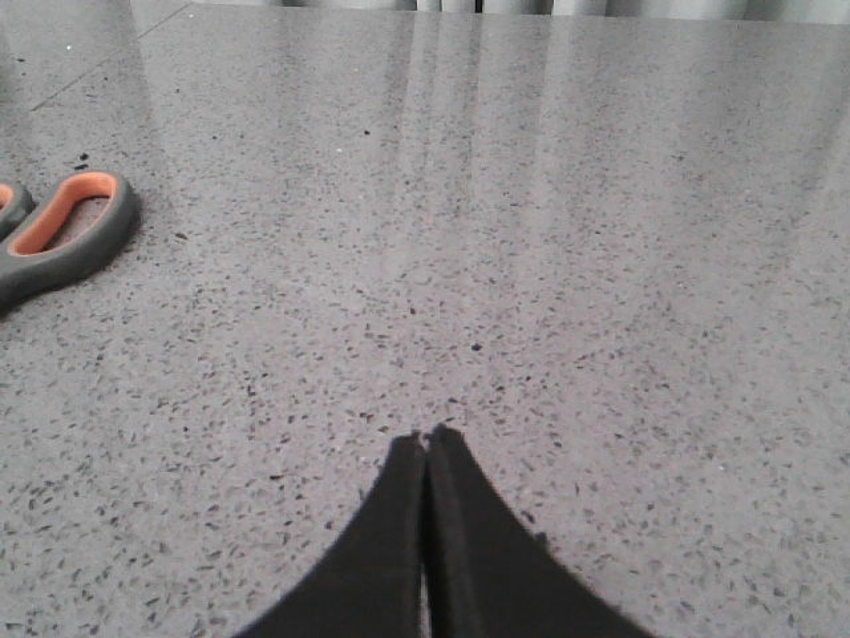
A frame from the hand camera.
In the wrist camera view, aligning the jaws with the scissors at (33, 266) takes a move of 5.2 inches left and 0.2 inches up.
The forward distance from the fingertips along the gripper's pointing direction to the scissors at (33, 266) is 4.4 inches.
